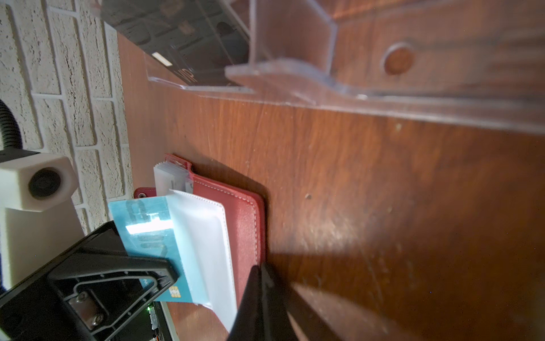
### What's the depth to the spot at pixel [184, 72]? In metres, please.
0.09

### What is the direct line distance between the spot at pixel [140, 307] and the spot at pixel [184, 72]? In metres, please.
0.16

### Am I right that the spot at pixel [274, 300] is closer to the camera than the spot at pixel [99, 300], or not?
Yes

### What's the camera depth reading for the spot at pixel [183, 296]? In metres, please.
0.14

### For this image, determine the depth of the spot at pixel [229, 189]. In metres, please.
0.10

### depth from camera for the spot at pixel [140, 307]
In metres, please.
0.14

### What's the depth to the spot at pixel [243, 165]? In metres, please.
0.10

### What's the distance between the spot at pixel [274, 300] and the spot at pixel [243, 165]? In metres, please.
0.06

